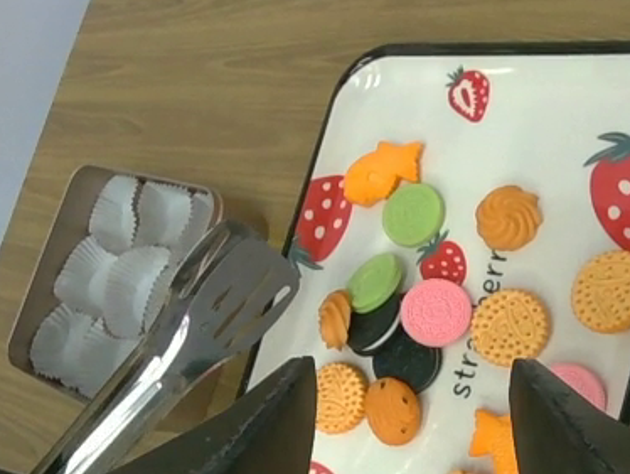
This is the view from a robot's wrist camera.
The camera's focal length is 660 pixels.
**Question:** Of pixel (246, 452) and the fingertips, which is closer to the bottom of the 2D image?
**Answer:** pixel (246, 452)

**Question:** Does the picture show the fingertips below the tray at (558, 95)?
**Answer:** yes

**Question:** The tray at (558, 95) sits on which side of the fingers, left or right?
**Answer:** right

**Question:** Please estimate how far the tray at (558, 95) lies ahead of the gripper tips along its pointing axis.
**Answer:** 297 millimeters

